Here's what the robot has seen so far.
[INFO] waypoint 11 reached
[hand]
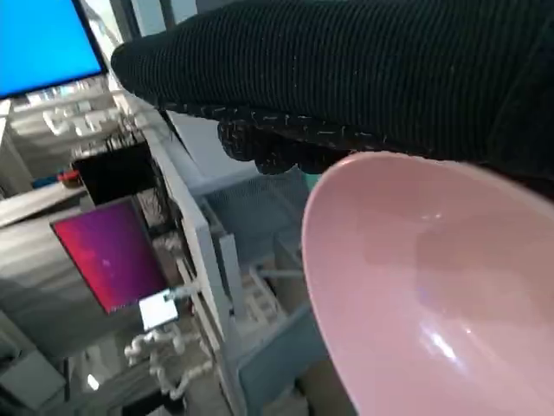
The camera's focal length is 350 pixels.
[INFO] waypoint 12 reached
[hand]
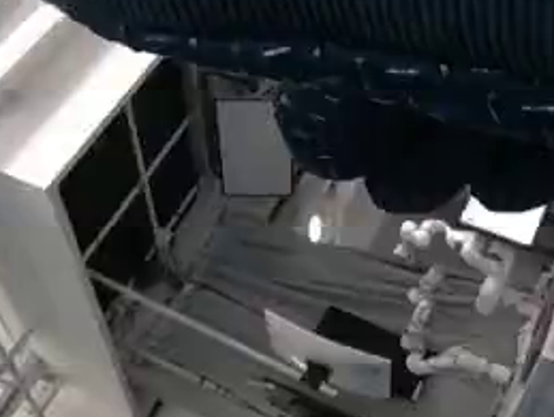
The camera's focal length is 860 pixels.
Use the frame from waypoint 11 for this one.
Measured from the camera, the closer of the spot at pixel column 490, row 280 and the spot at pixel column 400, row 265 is the spot at pixel column 490, row 280.
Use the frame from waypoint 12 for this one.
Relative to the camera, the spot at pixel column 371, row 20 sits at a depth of 3.2 inches.
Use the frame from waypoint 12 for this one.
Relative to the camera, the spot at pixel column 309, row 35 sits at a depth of 3.4 inches.
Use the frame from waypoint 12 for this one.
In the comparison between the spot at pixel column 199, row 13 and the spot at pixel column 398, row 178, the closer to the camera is the spot at pixel column 199, row 13.
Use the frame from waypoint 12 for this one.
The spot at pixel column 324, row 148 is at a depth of 4.8 inches.
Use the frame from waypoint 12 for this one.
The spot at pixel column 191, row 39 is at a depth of 3.7 inches.
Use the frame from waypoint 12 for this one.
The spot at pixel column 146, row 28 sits 3.8 inches from the camera.
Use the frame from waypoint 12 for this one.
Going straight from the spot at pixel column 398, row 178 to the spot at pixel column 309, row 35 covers 1.8 inches.
